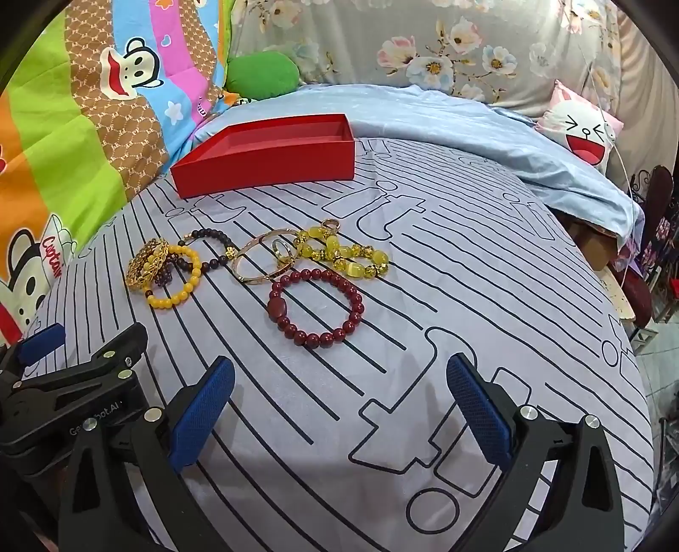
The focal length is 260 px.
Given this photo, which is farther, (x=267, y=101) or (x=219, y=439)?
(x=267, y=101)

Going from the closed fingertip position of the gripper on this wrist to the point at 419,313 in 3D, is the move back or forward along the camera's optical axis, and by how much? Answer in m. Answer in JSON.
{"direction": "forward", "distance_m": 0.035}

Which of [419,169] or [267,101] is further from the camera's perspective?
[267,101]

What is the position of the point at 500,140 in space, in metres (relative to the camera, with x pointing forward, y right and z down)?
(0.441, 0.357, -0.325)

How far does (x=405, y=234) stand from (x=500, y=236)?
0.330ft

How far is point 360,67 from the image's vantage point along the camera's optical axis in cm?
89.4

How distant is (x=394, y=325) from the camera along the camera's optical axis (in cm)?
15.9

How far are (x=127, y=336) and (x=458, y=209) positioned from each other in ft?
1.004

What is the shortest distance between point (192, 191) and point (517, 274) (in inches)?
14.90

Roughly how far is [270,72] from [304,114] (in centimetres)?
64.5

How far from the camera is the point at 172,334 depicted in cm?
15.4

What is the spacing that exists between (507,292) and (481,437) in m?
0.135

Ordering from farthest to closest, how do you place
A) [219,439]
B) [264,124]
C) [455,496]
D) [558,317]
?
[264,124]
[558,317]
[219,439]
[455,496]

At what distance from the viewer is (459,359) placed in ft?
0.344

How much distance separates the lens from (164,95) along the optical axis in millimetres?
366

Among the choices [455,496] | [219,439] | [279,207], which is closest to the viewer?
[455,496]

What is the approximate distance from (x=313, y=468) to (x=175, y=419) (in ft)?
0.230

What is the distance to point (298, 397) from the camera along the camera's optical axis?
0.421 feet

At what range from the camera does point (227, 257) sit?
0.671 ft

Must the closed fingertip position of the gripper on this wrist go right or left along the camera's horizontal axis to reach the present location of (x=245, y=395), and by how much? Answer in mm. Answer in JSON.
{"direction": "left", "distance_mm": 52}

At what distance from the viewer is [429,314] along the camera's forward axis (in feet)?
0.536

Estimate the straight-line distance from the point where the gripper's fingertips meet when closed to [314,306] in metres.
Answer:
0.052

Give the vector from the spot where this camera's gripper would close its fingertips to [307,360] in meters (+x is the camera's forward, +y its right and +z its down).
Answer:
(0.015, -0.020, 0.006)

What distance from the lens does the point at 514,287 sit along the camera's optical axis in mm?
176

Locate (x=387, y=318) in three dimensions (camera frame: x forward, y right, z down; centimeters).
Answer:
(16.3, 2.9, 2.0)

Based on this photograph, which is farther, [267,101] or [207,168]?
[267,101]

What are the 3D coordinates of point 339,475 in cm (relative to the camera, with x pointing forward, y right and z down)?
(9.9, 0.0, 8.8)
